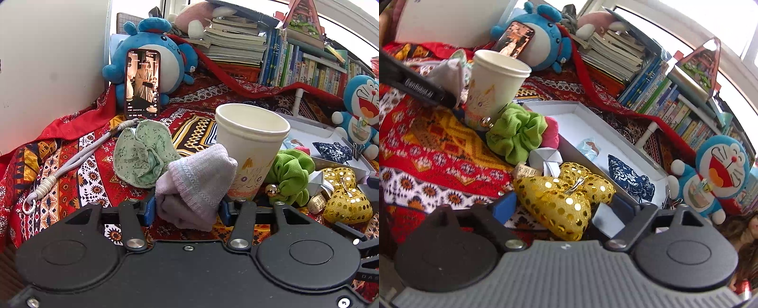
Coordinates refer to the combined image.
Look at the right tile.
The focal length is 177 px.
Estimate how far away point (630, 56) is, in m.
0.46
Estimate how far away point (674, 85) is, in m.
0.46
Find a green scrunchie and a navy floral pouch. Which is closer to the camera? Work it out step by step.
Green scrunchie: at (516, 135), depth ≈ 19.9 cm
Navy floral pouch: at (628, 178), depth ≈ 25.8 cm
Depths: 19.9 < 25.8
Closer to the camera: green scrunchie
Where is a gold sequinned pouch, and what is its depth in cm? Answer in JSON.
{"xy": [564, 201], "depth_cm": 14.4}
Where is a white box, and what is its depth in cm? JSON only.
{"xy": [573, 106], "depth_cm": 44.0}
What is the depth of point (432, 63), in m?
0.26
